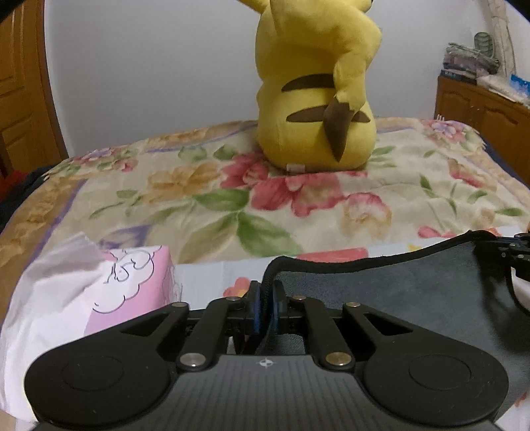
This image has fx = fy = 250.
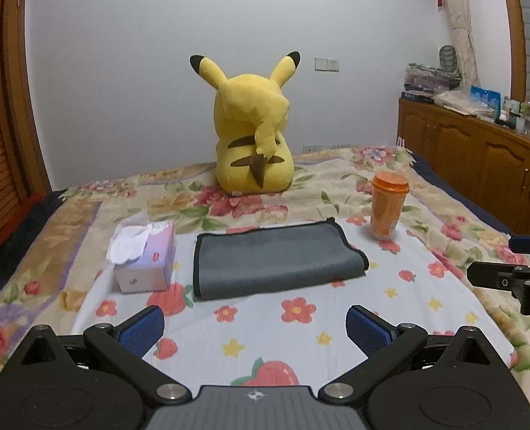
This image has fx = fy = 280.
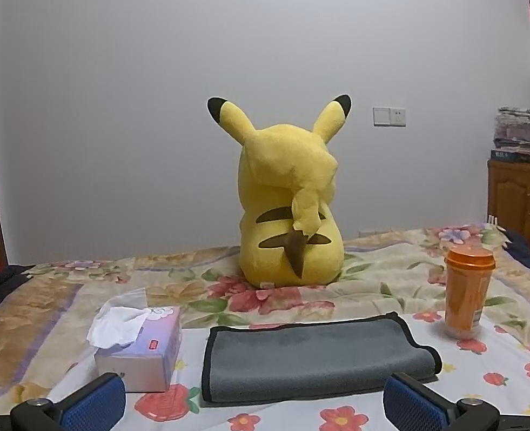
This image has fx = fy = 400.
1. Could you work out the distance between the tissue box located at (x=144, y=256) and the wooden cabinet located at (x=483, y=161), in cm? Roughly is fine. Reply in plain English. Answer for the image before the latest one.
They're about 159cm apart.
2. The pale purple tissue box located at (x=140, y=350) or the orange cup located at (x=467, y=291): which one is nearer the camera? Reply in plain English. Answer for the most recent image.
the pale purple tissue box
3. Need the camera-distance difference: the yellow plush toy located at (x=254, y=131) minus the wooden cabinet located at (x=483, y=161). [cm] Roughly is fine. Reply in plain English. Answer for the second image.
Close to -39cm.
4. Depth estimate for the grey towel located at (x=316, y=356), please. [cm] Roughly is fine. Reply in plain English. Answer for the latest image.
Looks like 51cm.
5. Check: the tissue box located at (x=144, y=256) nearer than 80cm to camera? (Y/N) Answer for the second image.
Y
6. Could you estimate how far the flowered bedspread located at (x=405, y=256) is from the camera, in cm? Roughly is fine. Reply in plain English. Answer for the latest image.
The flowered bedspread located at (x=405, y=256) sits about 102cm away.
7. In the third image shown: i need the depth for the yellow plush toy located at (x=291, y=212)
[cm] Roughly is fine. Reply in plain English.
Roughly 83cm from the viewpoint.
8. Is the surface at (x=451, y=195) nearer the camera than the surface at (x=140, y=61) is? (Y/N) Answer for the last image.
N
